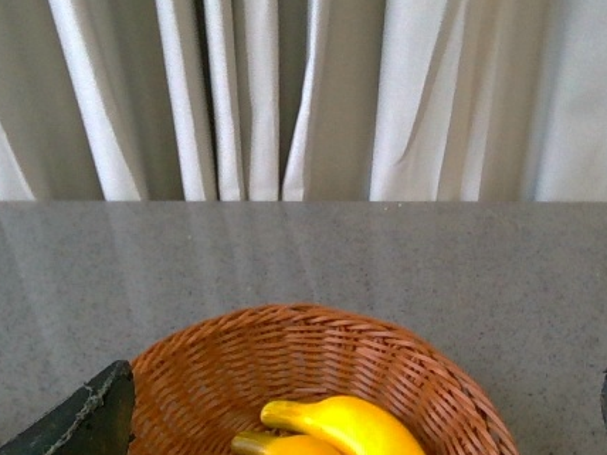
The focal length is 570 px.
The depth of point 277,347 is 37.1cm.
In terms of distance to the camera, between point 514,312 and point 138,148 the larger belongs to point 138,148.
Point 335,428 appears at a camera distance of 31.4cm.
